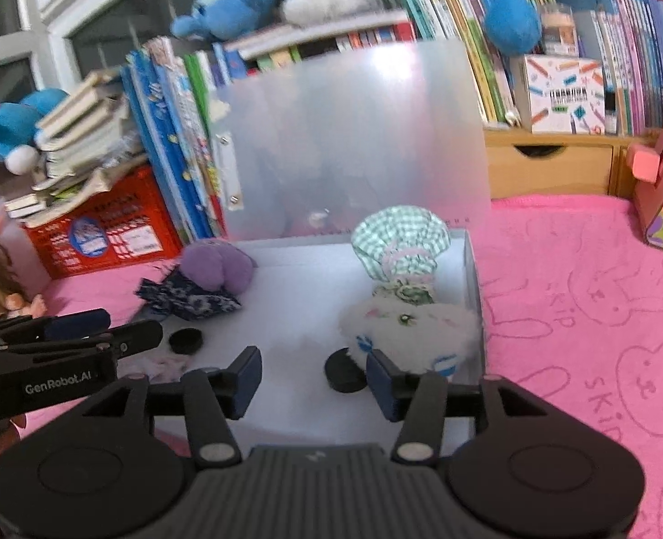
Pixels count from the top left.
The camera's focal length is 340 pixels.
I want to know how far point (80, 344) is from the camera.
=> about 130 millimetres
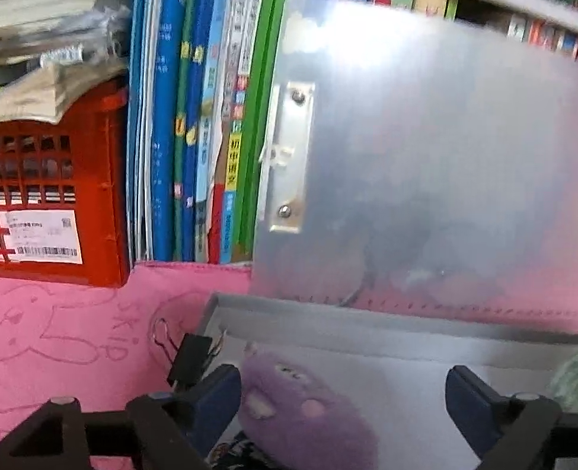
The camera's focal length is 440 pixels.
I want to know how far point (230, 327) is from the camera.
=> about 264 millimetres
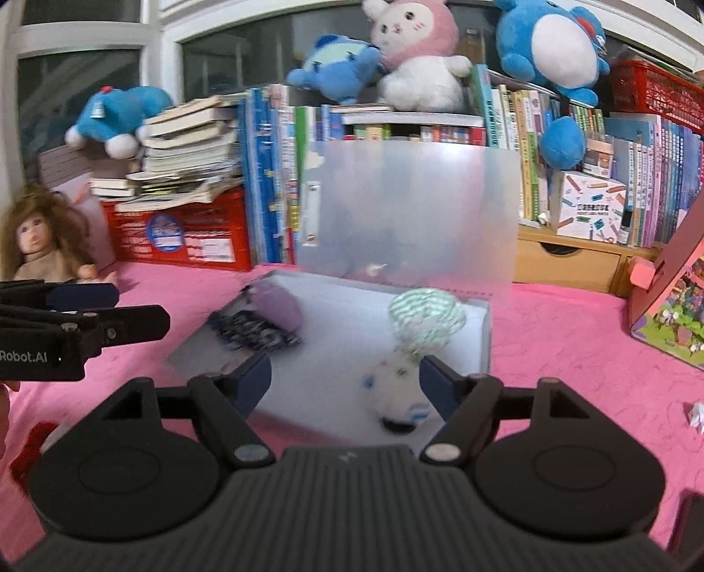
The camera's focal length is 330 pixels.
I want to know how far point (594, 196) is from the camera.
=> about 376 millimetres
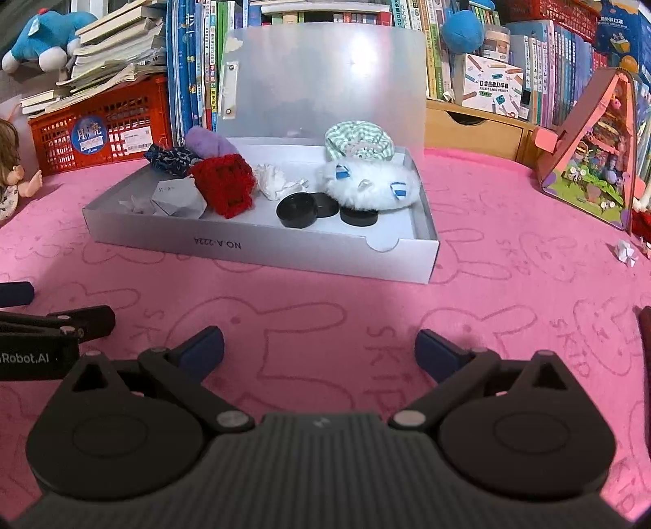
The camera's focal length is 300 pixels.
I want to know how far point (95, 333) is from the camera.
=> about 137 millimetres
